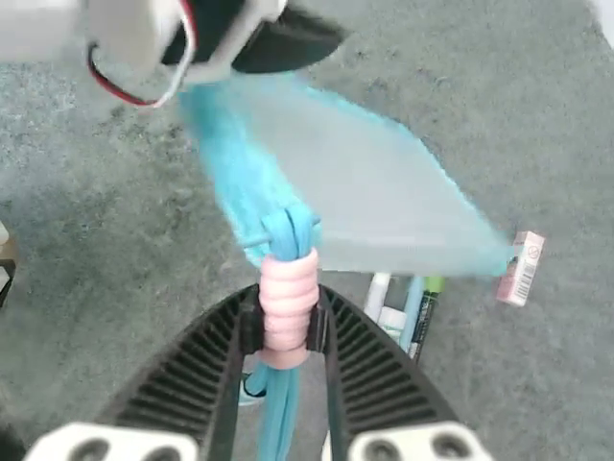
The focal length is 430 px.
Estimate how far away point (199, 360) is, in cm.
9.7
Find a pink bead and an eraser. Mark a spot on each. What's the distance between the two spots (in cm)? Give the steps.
Pink bead: at (286, 301), depth ≈ 11.8 cm
Eraser: at (518, 268), depth ≈ 35.8 cm
Gap across the image ≈ 17.6 cm
Depth gap = 35.8 - 11.8 = 24.0 cm
Total distance = sqrt(gap across the image^2 + depth gap^2) = sqrt(17.6^2 + 24.0^2) = 29.8 cm
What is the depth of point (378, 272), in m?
0.33
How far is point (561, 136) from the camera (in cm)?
41.4
